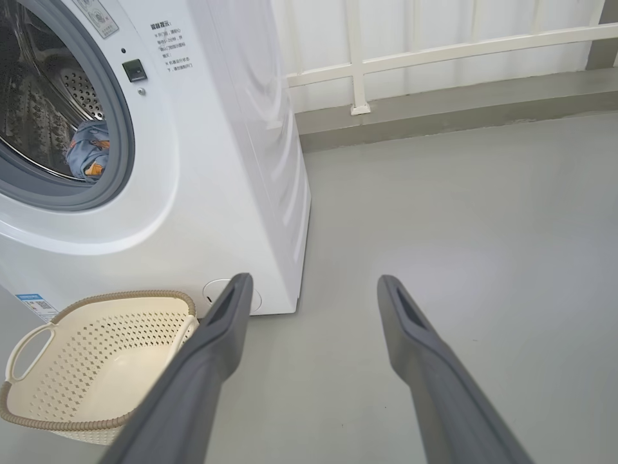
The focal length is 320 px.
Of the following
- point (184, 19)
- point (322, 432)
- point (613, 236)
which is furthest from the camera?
point (613, 236)

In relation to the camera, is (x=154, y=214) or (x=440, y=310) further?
(x=440, y=310)

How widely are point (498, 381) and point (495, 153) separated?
767 mm

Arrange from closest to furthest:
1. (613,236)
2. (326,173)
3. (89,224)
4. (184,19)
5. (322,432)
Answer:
(184,19)
(322,432)
(89,224)
(613,236)
(326,173)

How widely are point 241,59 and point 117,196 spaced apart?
27.6 cm

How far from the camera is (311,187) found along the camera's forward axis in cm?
104.9

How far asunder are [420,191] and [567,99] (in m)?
0.656

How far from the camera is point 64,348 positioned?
1.810ft

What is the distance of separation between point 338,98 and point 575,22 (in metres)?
0.858

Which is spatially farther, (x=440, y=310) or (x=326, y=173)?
(x=326, y=173)

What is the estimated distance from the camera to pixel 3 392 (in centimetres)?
43.8

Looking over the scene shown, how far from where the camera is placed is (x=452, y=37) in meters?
1.191

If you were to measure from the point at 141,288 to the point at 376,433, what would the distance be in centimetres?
48.0

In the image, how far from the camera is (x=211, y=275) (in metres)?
0.553

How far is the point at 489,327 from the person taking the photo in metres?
0.540

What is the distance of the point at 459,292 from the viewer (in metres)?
0.610

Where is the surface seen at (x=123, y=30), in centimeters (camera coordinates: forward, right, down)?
(35.1, -20.2, -21.9)

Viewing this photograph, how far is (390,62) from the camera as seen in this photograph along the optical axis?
1230mm

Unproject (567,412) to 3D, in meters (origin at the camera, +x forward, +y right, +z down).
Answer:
(0.414, 0.363, 0.252)

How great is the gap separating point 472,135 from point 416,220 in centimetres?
53.1

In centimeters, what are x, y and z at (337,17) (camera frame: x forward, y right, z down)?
(118.6, 10.1, -77.0)

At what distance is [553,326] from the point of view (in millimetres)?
519

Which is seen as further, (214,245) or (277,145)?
(277,145)
